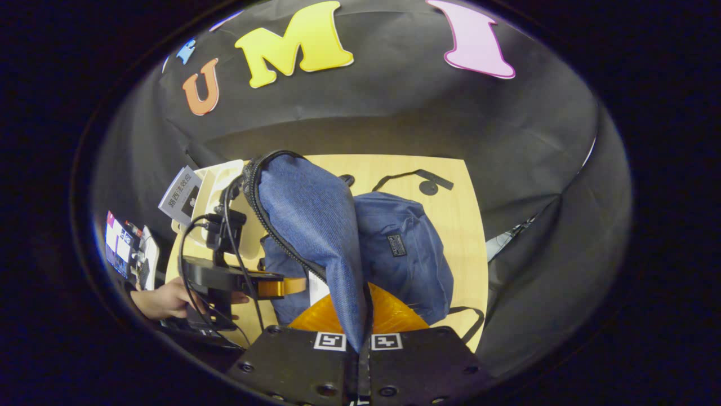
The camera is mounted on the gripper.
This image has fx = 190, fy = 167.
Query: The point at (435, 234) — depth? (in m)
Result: From the lens, the point at (435, 234) is about 0.373 m away.
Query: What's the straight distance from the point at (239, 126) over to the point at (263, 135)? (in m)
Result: As the crow flies, the point at (239, 126) to the point at (263, 135) is 0.121 m.
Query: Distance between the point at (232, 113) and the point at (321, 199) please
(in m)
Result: The estimated distance from the point at (321, 199) to the point at (232, 113) is 0.686 m.
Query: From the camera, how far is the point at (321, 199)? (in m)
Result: The picture puts the point at (321, 199) at a depth of 0.117 m.
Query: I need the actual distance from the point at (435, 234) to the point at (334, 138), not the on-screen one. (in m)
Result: The estimated distance from the point at (334, 138) to the point at (435, 234) is 0.444 m.
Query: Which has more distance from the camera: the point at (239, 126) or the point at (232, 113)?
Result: Of the point at (232, 113) and the point at (239, 126), the more remote from the camera is the point at (239, 126).
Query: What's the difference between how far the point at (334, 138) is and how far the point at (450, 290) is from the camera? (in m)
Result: Depth-wise, the point at (334, 138) exceeds the point at (450, 290) by 0.231 m.
